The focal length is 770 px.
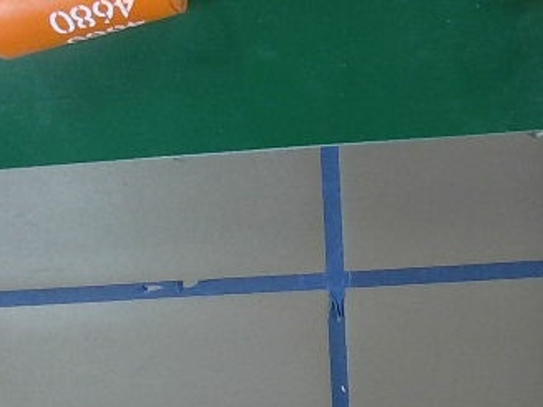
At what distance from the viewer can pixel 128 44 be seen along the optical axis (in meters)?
0.341

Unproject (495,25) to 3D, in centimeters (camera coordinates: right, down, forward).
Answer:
(9.7, -7.7, 33.2)

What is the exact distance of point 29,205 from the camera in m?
0.437

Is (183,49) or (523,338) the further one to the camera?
(523,338)

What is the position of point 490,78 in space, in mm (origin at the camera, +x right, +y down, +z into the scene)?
(96, -55, 338)

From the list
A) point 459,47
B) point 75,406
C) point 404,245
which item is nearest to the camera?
point 459,47

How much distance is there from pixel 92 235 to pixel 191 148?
0.395 ft

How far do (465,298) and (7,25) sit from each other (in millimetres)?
284

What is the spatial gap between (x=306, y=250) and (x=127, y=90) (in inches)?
5.80

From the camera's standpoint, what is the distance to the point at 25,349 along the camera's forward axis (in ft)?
1.521

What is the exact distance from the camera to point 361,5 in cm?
33.2

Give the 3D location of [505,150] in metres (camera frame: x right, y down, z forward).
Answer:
(0.126, -0.029, 0.418)

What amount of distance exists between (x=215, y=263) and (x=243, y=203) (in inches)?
1.56

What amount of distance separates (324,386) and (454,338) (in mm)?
81

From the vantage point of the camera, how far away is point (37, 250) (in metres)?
0.445

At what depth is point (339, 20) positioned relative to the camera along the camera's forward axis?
334mm

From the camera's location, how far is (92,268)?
447mm

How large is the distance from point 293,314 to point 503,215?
0.432 feet

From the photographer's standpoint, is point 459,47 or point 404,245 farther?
point 404,245

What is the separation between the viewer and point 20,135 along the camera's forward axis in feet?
1.155

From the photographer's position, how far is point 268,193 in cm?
43.0

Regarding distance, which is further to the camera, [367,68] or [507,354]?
[507,354]

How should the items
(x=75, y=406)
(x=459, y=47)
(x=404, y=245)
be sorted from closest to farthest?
(x=459, y=47)
(x=404, y=245)
(x=75, y=406)
